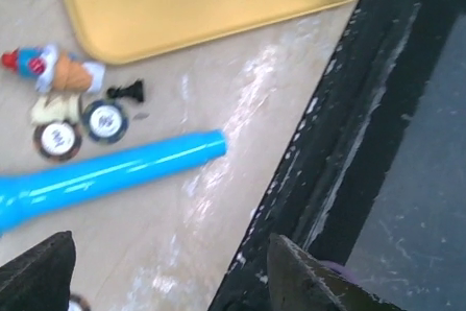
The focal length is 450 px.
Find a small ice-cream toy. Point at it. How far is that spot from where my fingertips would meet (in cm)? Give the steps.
Where the fingertips would meet: at (170, 244), depth ≈ 14.8 cm
Small ice-cream toy: at (63, 73), depth ≈ 35.4 cm
Ahead = object depth - fingertip depth = 35.4 - 14.8 = 20.6 cm
Right of the fingertips ≈ -9.6 cm
Down from the fingertips ≈ -10.1 cm
Total distance = sqrt(ahead^2 + right^2 + down^2) = sqrt(20.6^2 + (-9.6)^2 + (-10.1)^2) = 24.9 cm
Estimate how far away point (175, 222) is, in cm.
41.3
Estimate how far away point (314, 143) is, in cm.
45.1
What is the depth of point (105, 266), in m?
0.40
